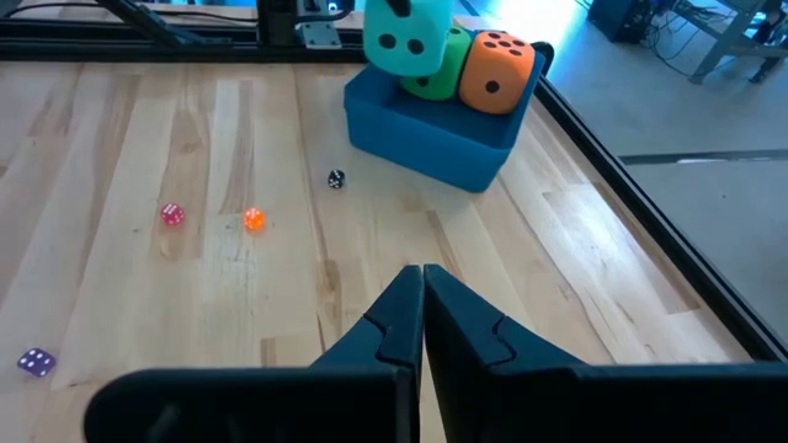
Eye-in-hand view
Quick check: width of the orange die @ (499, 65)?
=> Looks like 3.1 inches.
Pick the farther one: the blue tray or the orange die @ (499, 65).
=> The orange die, I'd say.
